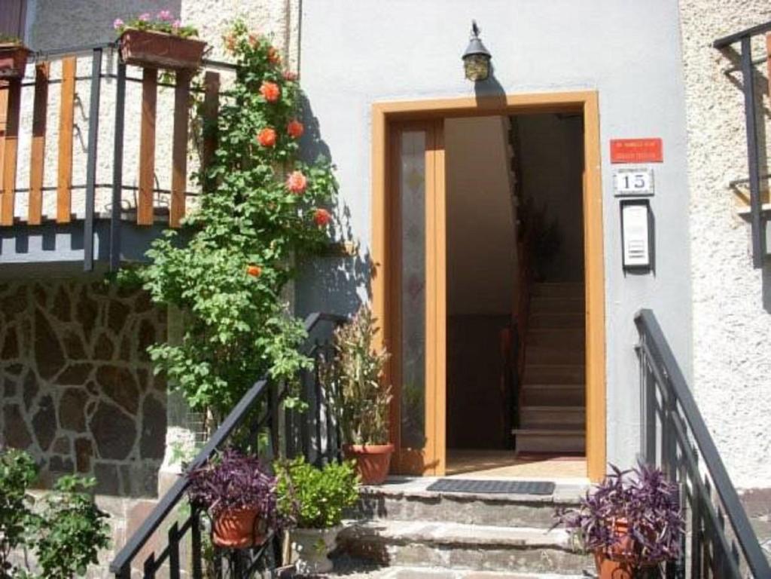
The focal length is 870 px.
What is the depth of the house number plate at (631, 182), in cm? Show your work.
Opposite edges: (613, 182), (654, 182)
Actual size ~ 25.5 cm
Apparent size = 654 - 613 = 41 px
Distance from the camera = focal length * actual size / apparent size = 870 * 25.5 / 41 = 541.1 cm
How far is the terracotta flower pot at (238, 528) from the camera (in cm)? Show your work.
Opposite edges: (211, 532), (264, 532)
Actual size ~ 24.5 cm
Apparent size = 264 - 211 = 53 px
Distance from the camera = focal length * actual size / apparent size = 870 * 24.5 / 53 = 402.2 cm
